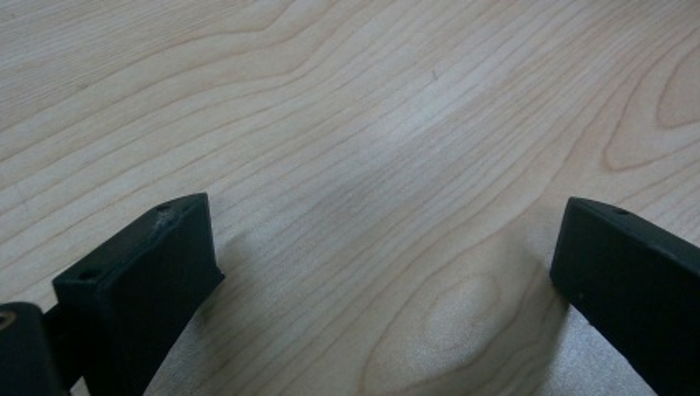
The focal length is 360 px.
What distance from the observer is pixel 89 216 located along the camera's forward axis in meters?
0.104

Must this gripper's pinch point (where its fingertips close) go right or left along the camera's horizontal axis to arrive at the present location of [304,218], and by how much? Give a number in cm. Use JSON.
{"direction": "left", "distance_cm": 2.3}

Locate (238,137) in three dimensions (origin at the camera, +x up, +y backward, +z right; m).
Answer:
(0.020, -0.116, -0.036)

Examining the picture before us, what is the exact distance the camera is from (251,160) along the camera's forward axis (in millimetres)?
112

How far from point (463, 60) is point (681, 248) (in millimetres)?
91

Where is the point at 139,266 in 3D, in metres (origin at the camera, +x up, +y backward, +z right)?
(-0.012, -0.062, -0.036)

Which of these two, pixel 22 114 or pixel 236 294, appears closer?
pixel 236 294

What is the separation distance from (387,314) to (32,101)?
13.7 centimetres

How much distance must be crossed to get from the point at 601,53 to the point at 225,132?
0.454 ft

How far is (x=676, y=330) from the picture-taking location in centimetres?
5.9

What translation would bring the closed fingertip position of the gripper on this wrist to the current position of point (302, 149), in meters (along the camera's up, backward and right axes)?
(0.023, 0.000, -0.025)

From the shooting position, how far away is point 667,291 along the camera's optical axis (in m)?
0.061

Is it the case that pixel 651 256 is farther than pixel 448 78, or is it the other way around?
pixel 448 78

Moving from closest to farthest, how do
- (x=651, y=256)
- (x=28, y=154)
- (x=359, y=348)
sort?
(x=651, y=256) → (x=359, y=348) → (x=28, y=154)

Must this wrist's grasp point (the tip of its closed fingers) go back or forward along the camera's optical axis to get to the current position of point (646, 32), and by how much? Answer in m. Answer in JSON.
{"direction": "forward", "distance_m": 0.023}

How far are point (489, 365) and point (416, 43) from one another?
10.9cm

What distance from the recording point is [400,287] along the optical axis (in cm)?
9.5

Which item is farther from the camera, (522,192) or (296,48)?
(296,48)

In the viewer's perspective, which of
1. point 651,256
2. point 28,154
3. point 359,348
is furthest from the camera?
point 28,154

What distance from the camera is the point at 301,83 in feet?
0.410

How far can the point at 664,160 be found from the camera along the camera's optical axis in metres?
0.112

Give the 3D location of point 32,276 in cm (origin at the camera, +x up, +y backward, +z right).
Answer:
(-2.1, -9.7, -8.6)

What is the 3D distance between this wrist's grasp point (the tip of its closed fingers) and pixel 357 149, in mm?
24

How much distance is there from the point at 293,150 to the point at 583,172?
0.297 feet

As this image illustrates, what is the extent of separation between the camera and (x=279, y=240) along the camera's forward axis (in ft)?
0.331

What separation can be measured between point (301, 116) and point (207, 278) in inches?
2.40

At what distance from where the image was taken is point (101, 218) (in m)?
0.104
